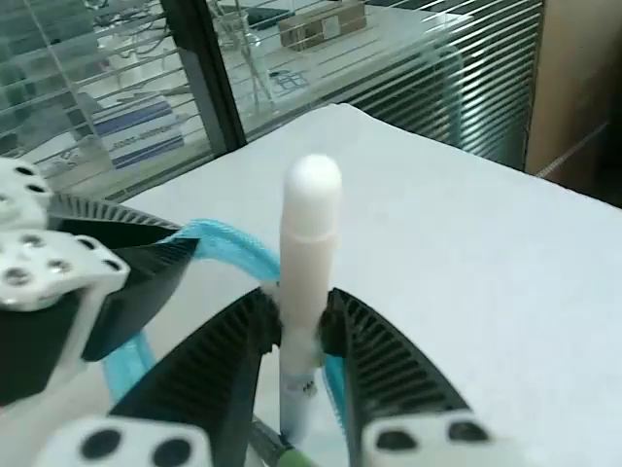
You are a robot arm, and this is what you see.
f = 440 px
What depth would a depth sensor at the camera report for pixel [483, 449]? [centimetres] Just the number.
7.4

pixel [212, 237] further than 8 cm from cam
Yes.

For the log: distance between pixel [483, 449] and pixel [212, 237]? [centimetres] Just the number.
13.9

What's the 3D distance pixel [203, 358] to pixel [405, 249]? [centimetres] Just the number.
36.0

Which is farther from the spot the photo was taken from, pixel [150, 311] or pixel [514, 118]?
pixel [514, 118]

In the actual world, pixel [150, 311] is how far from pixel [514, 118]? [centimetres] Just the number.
106.5

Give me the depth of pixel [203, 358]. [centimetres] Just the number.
9.8

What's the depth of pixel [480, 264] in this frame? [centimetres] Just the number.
41.2

